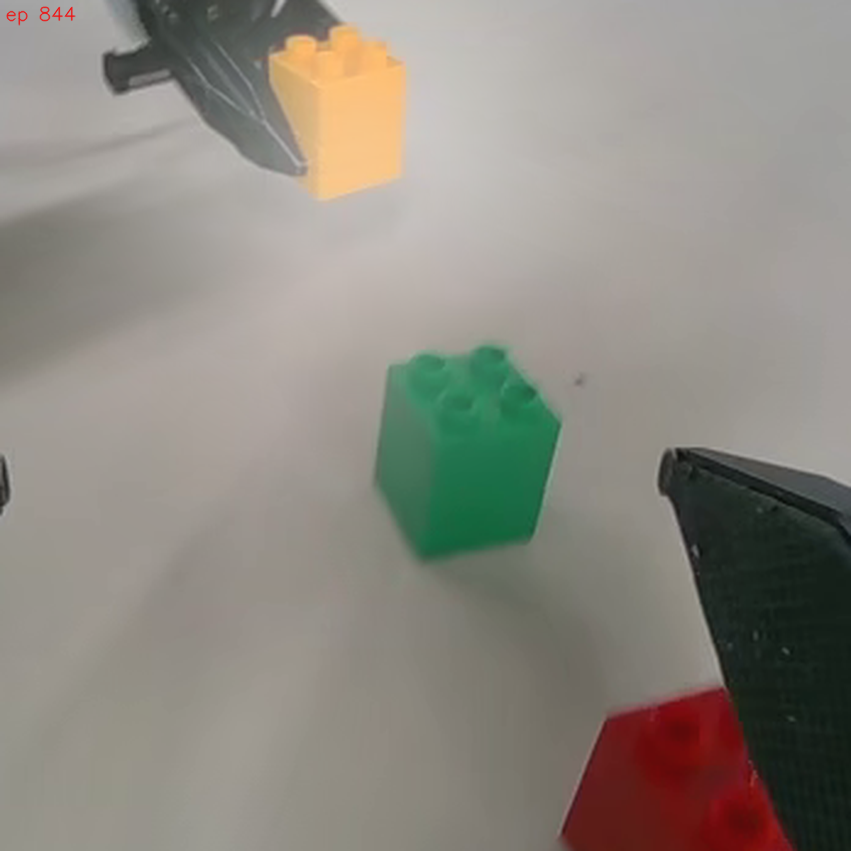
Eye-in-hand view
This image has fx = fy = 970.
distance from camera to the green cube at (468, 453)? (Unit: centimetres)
about 21.1 centimetres
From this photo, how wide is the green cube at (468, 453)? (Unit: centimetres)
about 4.2 centimetres
